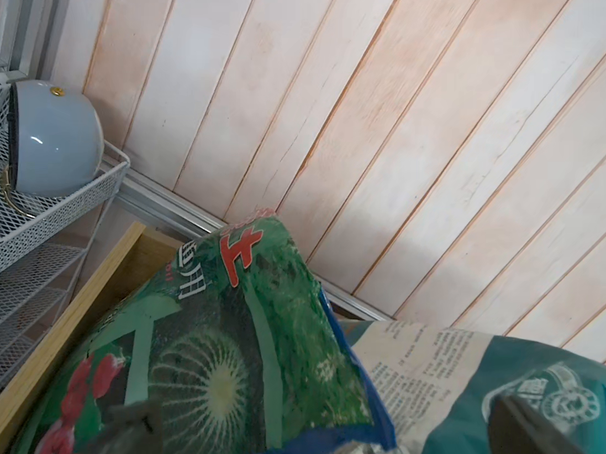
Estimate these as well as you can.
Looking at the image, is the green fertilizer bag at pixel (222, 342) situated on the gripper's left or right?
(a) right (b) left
(b) left
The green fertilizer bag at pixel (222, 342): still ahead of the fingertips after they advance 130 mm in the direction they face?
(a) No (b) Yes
(a) No
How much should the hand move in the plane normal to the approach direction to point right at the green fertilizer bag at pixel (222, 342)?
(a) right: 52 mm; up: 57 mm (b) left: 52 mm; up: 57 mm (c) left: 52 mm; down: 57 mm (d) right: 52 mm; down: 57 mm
(c) left: 52 mm; down: 57 mm
